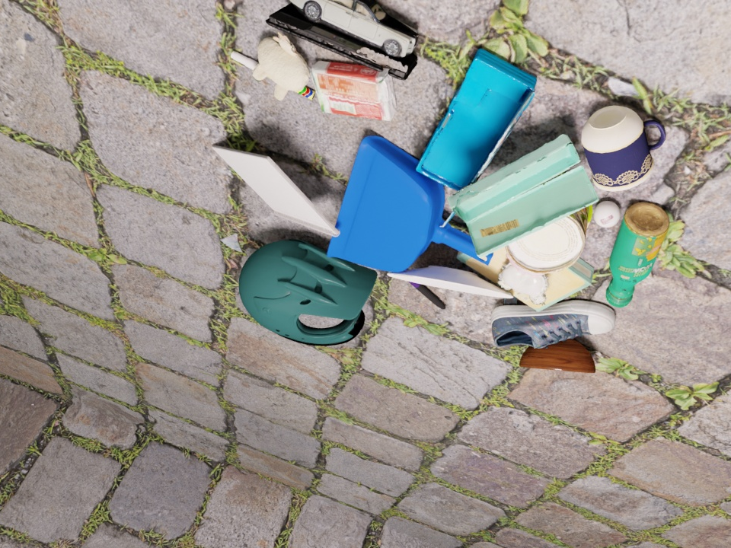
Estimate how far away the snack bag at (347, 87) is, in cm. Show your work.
Edge pixels: (314, 84), (394, 95)
Actual size ≈ 11.8 cm
Size in pixels = √((394 - 314)² + (95 - 84)²) = 81 px
Focal length ≈ 700 px
Distance = focal length · actual size / size in pixels = 700 · 11.8 / 81 = 102.0 cm
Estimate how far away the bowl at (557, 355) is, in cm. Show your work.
Edge pixels: (520, 358), (594, 364)
Actual size ≈ 14.5 cm
Size in pixels = √((594 - 520)² + (364 - 358)²) = 74 px
Distance = focal length · actual size / size in pixels = 700 · 14.5 / 74 = 137.2 cm
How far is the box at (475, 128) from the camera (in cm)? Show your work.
Edge pixels: (510, 64), (444, 186)
Actual size ≈ 19.5 cm
Size in pixels = √((510 - 444)² + (186 - 64)²) = 139 px
Distance = focal length · actual size / size in pixels = 700 · 19.5 / 139 = 98.2 cm
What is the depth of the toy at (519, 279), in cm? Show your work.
Edge pixels: (498, 274), (545, 295)
Actual size ≈ 8.5 cm
Size in pixels = √((545 - 498)² + (295 - 274)²) = 51 px
Distance = focal length · actual size / size in pixels = 700 · 8.5 / 51 = 116.7 cm
